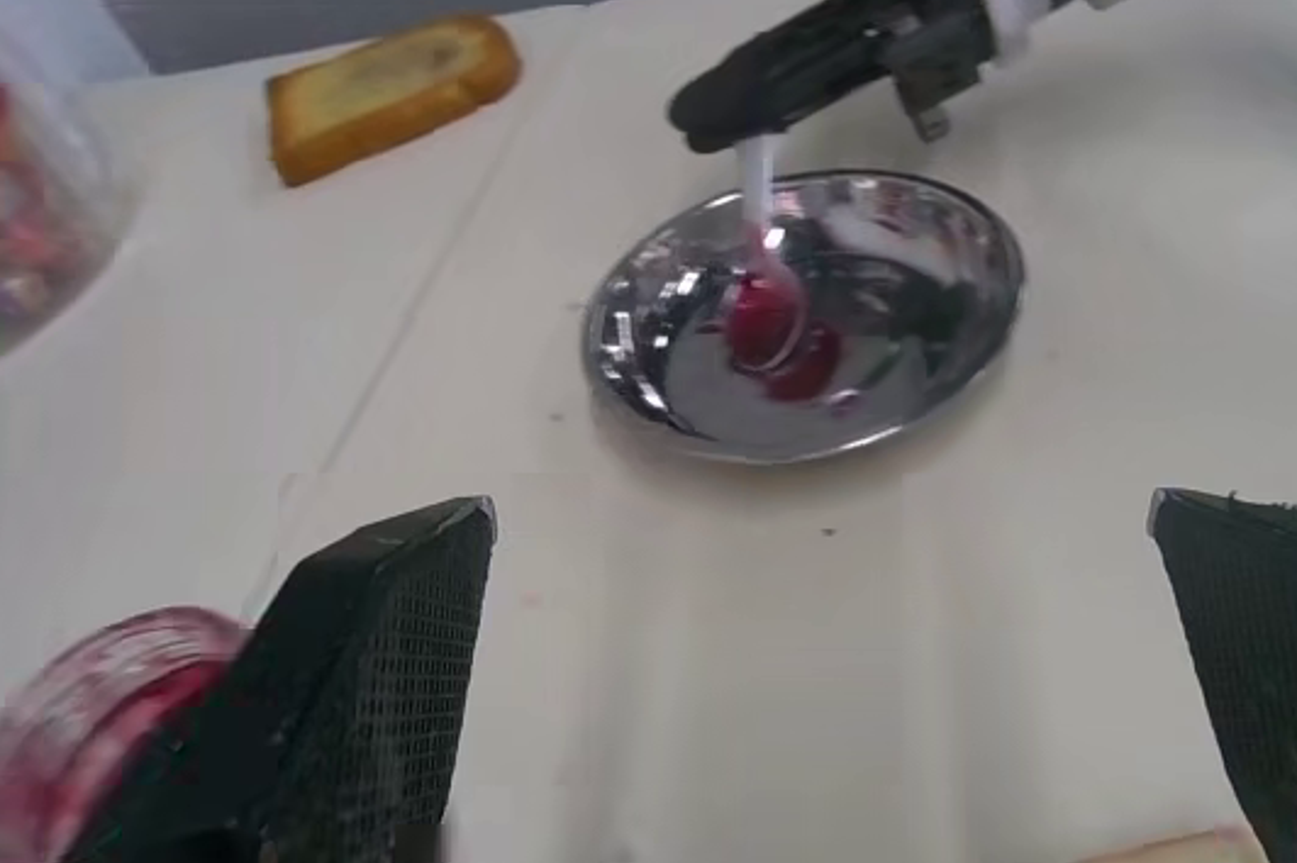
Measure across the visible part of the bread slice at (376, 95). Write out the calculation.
Real size ≈ 14.0 cm
Edges: (272, 137), (509, 42)
Size in the image = √((509 - 272)² + (137 - 42)²) = 255 px
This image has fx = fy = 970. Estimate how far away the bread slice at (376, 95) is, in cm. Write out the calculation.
Depth = focal length × real size / size in the image = 970 × 14.0 / 255 = 53.3 cm
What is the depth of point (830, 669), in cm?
23.9
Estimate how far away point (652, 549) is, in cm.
28.0
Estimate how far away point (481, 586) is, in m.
0.098
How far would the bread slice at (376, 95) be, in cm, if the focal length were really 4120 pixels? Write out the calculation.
Depth = focal length × real size / size in the image = 4120 × 14.0 / 255 = 226.2 cm
